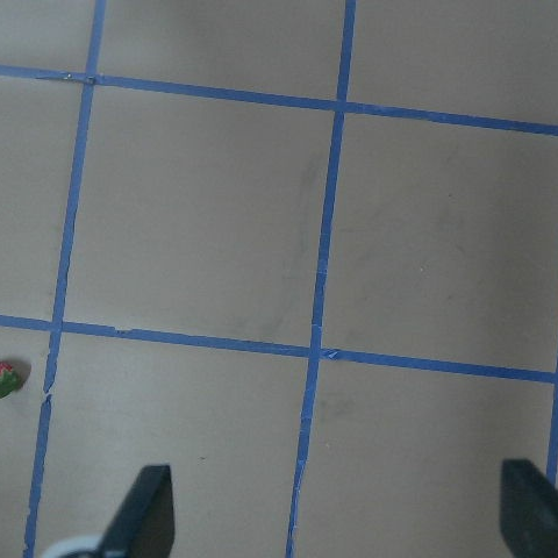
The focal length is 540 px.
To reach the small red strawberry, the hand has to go left.
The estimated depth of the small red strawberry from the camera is 18.9 inches.
